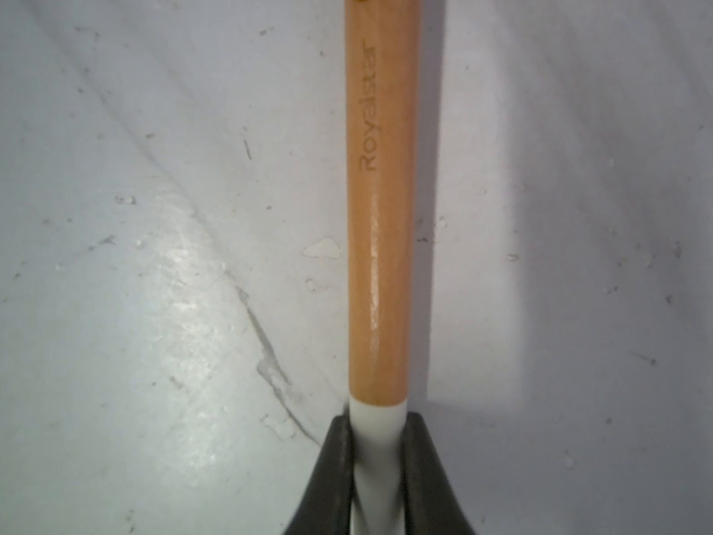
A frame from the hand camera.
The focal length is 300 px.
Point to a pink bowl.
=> Not in frame.
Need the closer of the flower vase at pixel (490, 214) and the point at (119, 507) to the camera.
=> Flower vase not visible.
